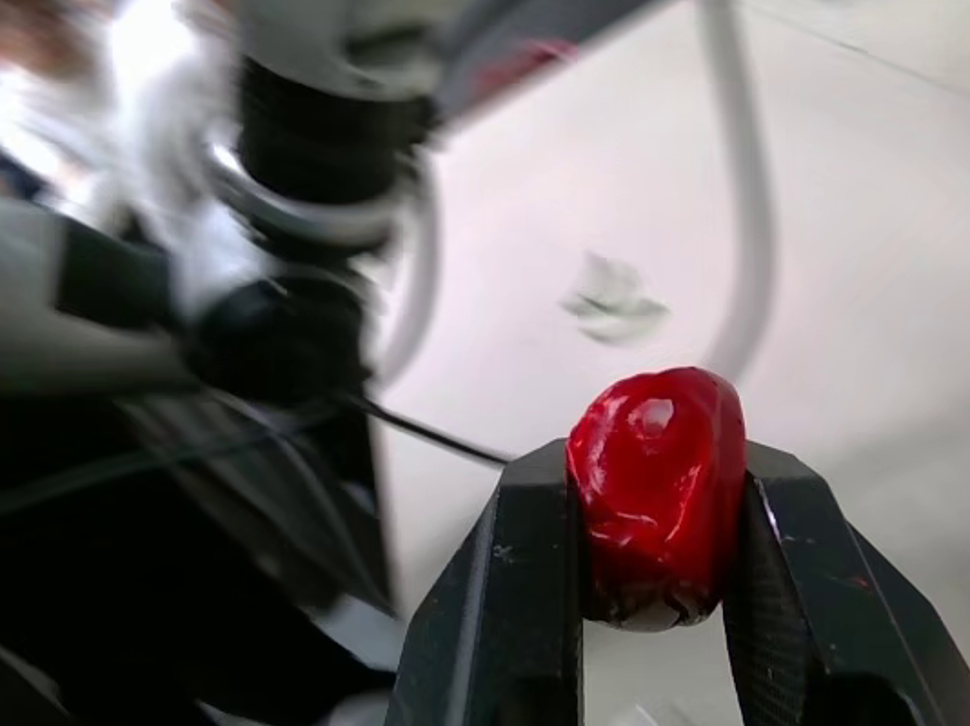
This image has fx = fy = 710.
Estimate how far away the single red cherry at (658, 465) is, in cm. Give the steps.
Real size ~ 2.7 cm
Opposite edges: (647, 374), (678, 625)
Apparent size = sqrt((678 - 647)**2 + (625 - 374)**2) = 253 px
Distance = focal length * real size / apparent size = 710 * 2.7 / 253 = 7.6 cm
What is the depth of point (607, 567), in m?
0.073
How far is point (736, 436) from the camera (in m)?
0.078
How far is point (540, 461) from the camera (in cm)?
8.3
